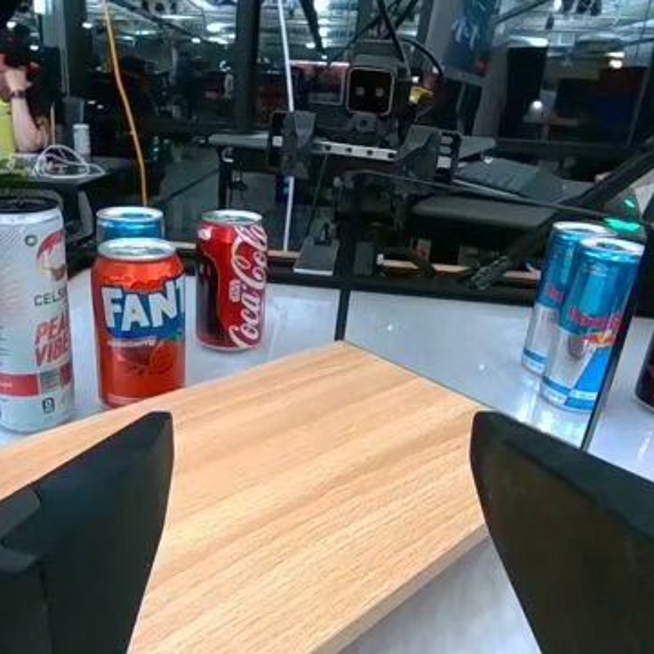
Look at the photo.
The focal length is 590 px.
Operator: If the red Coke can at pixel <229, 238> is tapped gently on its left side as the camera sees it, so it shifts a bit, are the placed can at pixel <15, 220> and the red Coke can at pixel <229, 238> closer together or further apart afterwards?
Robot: further apart
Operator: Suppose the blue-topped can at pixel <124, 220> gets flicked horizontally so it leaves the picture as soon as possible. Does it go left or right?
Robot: left
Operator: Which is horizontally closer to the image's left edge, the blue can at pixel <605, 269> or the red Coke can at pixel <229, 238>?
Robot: the red Coke can
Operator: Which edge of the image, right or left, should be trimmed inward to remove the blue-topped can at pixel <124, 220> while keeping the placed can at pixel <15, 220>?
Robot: right
